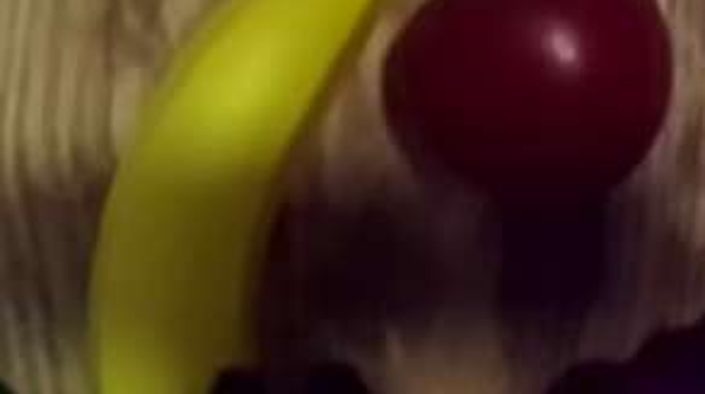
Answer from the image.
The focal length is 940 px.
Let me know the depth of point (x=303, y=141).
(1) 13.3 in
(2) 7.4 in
2
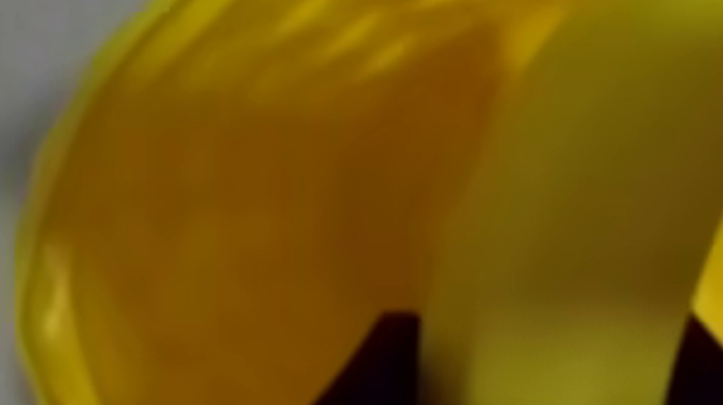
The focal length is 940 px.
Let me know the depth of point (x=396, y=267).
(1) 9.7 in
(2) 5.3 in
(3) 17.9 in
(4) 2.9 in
1
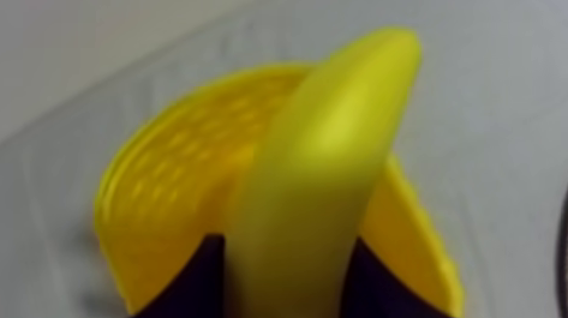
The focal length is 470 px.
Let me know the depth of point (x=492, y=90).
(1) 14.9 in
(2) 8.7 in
1
